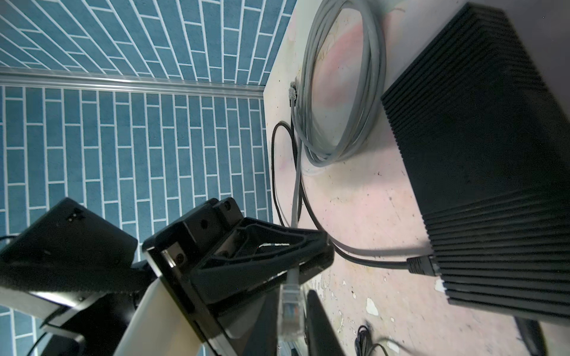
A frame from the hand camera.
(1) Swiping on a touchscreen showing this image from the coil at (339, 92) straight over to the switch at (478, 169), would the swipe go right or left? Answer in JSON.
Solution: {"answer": "right"}
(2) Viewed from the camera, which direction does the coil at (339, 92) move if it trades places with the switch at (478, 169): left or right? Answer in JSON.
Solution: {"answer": "right"}
